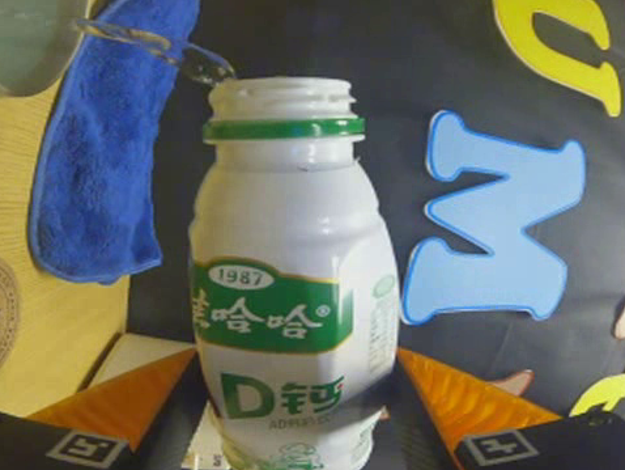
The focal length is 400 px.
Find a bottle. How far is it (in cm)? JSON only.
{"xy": [292, 248], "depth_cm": 9.1}
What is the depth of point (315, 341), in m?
0.096
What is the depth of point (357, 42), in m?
0.483
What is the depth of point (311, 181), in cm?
9.4
